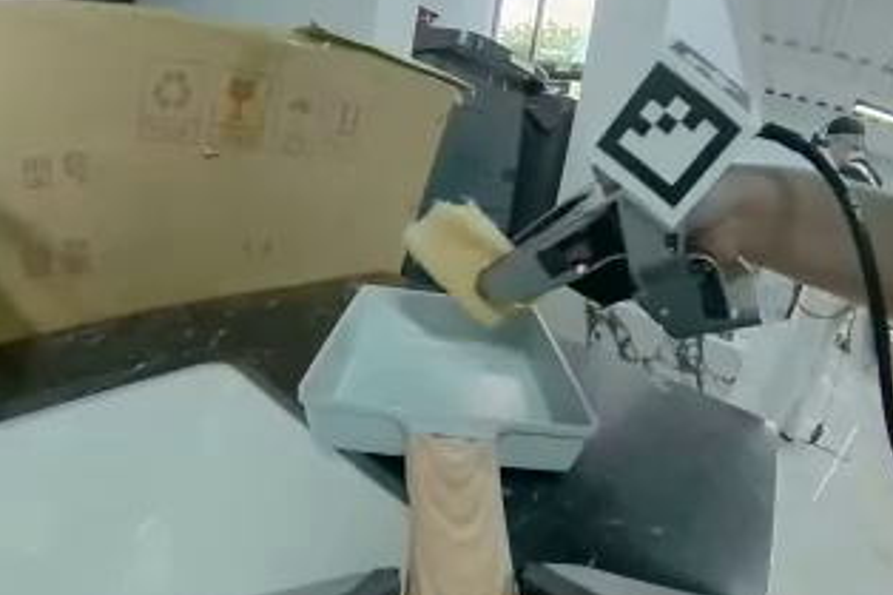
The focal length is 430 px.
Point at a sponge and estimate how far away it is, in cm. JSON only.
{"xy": [456, 240], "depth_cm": 29.5}
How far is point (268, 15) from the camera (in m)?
0.79
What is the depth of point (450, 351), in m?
0.37
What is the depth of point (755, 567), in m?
0.18
